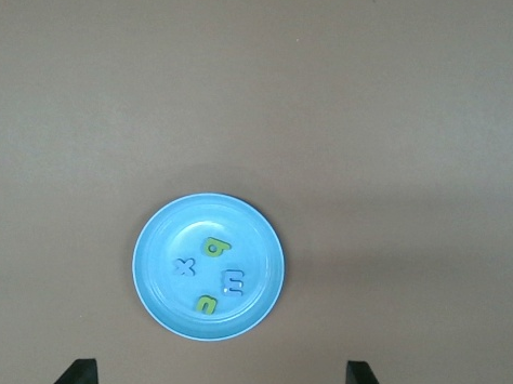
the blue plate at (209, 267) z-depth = 57.4 cm.
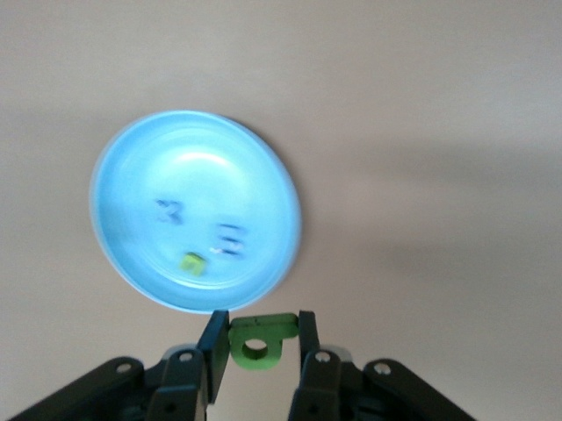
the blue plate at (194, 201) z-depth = 33.8 cm.
